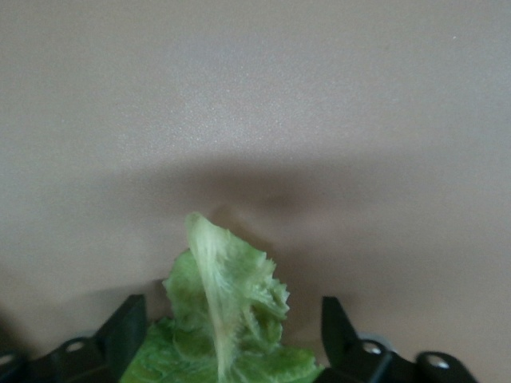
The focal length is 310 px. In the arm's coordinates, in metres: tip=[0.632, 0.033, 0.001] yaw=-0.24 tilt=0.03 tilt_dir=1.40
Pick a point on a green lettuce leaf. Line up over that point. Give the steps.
Green lettuce leaf: at (222, 335)
Going straight down, the gripper lands at: (237, 305)
Offset right in the image ≈ -0.005 m
Offset up in the image ≈ -0.003 m
Image right, in the arm's axes = (cos(yaw), sin(yaw)) = (cos(-0.24), sin(-0.24)) = (0.971, -0.238)
Image up, in the arm's axes = (-sin(yaw), cos(yaw)) = (0.238, 0.971)
Move = offset right * image right + offset up * image up = -0.005 * (0.971, -0.238) + (-0.003) * (0.238, 0.971) = (-0.006, -0.002) m
Target = tip + move = (0.632, 0.033) + (-0.006, -0.002) = (0.626, 0.031) m
Distance to move = sqrt((-0.006)^2 + (-0.002)^2) = 0.006 m
Lined up before moving (within 0.02 m)? 0.006 < 0.02, so yes
